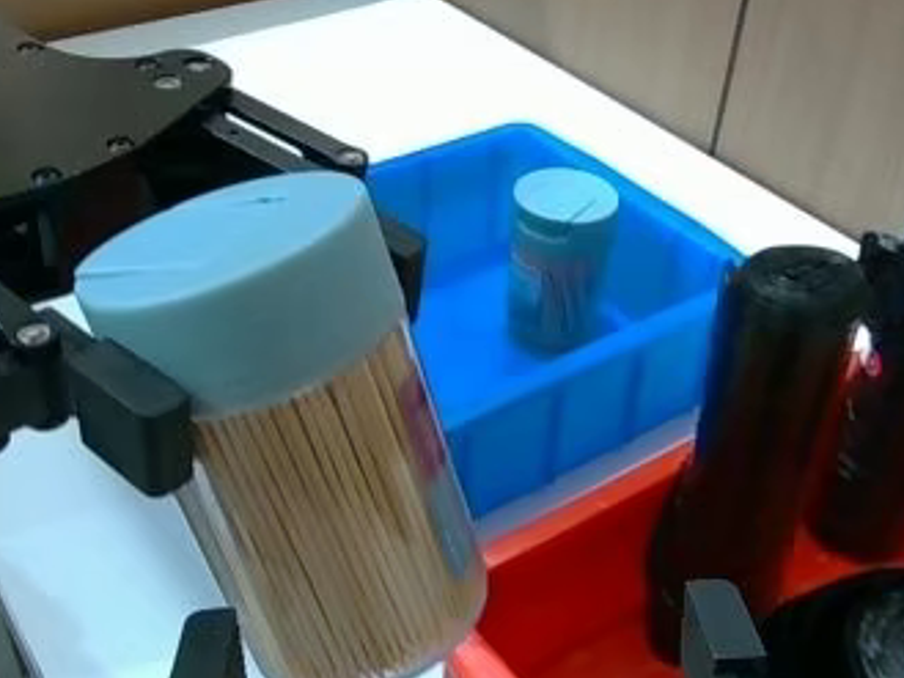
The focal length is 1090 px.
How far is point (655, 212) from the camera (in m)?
0.516
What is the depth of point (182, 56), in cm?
22.4
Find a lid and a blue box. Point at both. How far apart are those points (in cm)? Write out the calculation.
Lid: at (251, 289), depth: about 15.3 cm
Blue box: at (526, 413), depth: about 42.4 cm
Offset in the image plane: about 7.8 cm
Depth offset = 42.4 - 15.3 = 27.1 cm
Distance = sqrt(offset in the image plane^2 + depth offset^2) = sqrt(7.8^2 + 27.1^2) = 28.2 cm
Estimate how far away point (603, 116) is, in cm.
75.2
